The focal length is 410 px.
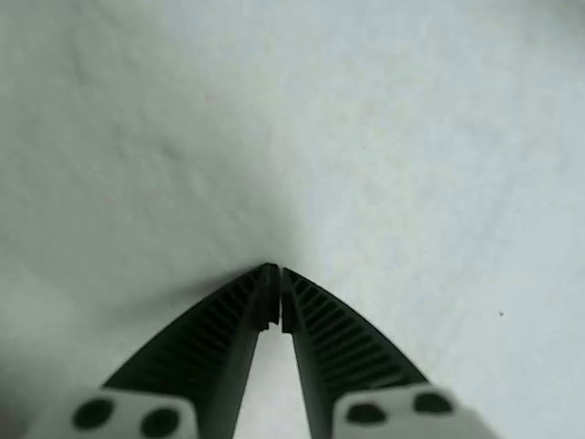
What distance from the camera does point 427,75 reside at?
0.118 meters

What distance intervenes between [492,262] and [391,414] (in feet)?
0.252

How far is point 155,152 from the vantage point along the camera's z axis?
11.1 cm

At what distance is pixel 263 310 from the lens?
112mm

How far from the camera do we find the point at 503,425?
5.68 inches

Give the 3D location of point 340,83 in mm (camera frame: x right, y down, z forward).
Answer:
(11, -38, 115)

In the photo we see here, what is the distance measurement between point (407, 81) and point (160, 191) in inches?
2.98

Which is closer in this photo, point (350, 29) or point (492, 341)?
point (350, 29)

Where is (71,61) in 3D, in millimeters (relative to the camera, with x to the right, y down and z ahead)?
(-58, -40, 104)

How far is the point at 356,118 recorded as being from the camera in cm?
11.7

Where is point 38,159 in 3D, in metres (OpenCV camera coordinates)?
(-0.068, -0.016, 0.106)

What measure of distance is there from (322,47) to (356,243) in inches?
2.22

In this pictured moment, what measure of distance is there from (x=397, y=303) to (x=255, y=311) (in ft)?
0.155

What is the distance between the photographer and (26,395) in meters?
0.116

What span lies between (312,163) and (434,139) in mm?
37

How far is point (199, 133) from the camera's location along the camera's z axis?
0.111 metres

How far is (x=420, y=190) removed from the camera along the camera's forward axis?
0.407 feet

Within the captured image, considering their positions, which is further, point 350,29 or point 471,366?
point 471,366

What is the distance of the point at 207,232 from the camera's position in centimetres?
11.6

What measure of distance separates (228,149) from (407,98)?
0.053m
